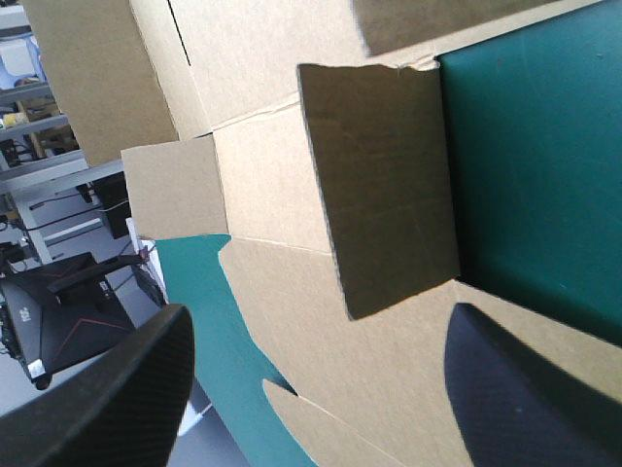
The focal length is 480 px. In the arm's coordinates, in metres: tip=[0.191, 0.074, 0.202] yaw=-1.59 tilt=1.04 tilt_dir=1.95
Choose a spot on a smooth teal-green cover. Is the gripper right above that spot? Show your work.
Smooth teal-green cover: pixel (532, 94)
Going straight down, the gripper lands at: (597, 194)
Gap right in the picture ≈ -0.035 m
Gap up in the picture ≈ 0.022 m
Picture right, in the arm's axes = (cos(yaw), sin(yaw)) = (cos(-1.59), sin(-1.59)) = (-0.019, -1.000)
Picture up, in the arm's axes = (-sin(yaw), cos(yaw)) = (1.000, -0.019)
Move = gap right × picture right + gap up × picture up = -0.035 × (-0.019, -1.000) + 0.022 × (1.000, -0.019) = (0.023, 0.035) m
Goal = tip + move = (0.191, 0.074) + (0.023, 0.035) = (0.214, 0.109) m
Distance to move = √(0.023² + 0.035²) = 0.042 m
Lined up (within 0.02 m)? 0.042 ≥ 0.02, so no
